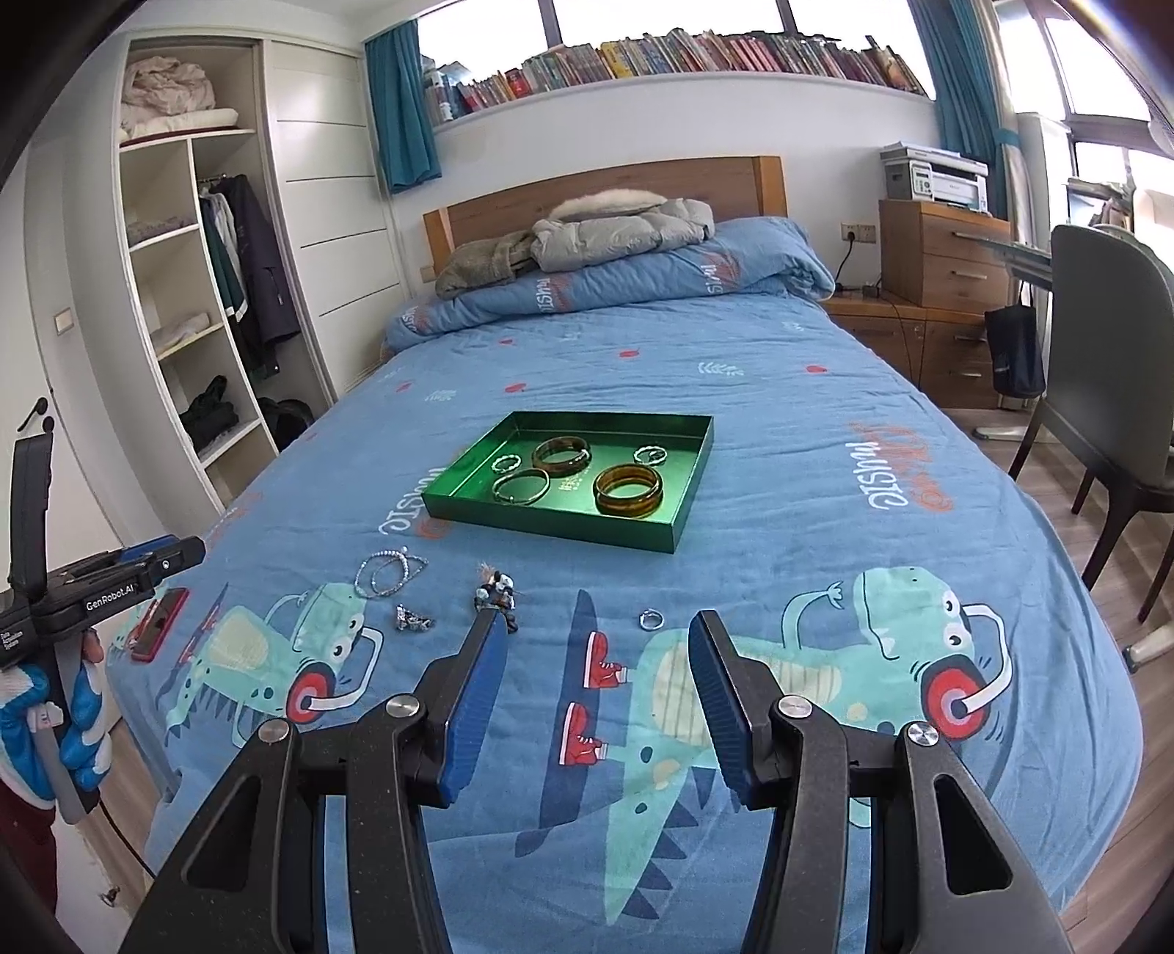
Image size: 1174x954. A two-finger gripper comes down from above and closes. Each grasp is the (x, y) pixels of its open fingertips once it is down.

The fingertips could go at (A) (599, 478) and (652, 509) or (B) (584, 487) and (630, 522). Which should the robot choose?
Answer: A

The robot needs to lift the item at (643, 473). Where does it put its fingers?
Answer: [[587, 496], [669, 485]]

